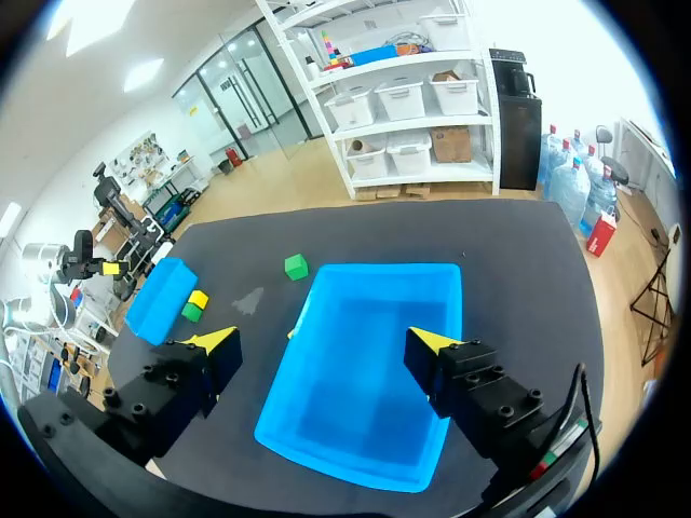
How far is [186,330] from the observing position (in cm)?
41.9

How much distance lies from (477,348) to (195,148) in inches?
219.22

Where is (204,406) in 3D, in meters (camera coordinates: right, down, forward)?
(-0.047, 0.057, 0.060)

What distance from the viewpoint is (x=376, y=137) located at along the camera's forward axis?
1.42 meters

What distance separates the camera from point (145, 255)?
264.4 centimetres

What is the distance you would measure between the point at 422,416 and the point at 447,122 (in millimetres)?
1411

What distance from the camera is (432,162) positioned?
145.9cm

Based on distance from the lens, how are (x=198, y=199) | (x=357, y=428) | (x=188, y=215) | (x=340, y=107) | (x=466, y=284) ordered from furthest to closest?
(x=198, y=199), (x=188, y=215), (x=340, y=107), (x=466, y=284), (x=357, y=428)

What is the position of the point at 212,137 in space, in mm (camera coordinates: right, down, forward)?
(-2529, -2421, 3897)

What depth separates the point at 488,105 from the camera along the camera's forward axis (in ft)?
3.00

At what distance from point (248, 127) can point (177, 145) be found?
5.995 ft

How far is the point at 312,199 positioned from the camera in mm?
2072

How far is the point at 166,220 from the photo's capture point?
354.1 centimetres

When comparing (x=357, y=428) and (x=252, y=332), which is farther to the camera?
(x=252, y=332)

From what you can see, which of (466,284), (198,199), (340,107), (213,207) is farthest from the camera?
(198,199)

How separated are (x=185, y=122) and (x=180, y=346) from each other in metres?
5.63

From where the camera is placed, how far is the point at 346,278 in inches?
11.11

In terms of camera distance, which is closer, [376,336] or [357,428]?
[357,428]

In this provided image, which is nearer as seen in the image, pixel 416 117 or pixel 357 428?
pixel 357 428

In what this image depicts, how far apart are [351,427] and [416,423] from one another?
72mm

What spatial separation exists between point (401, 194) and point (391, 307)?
1.47 metres

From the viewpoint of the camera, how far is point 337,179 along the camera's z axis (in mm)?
2151

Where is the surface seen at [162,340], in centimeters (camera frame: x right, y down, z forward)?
(-40.1, 20.9, 40.0)
